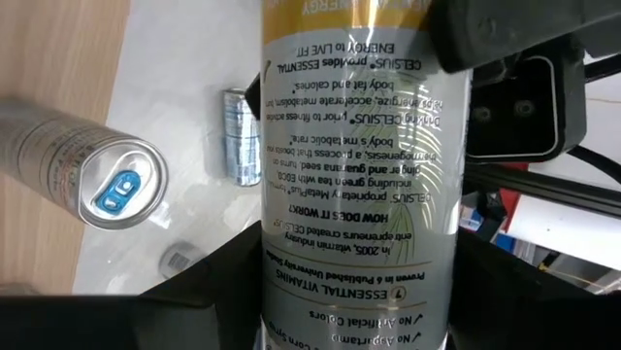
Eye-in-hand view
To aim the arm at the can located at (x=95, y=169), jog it 11.8 centimeters left and 0.7 centimeters up.
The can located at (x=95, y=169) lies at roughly 15.4 centimeters from the camera.
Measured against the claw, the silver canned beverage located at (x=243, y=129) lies left.
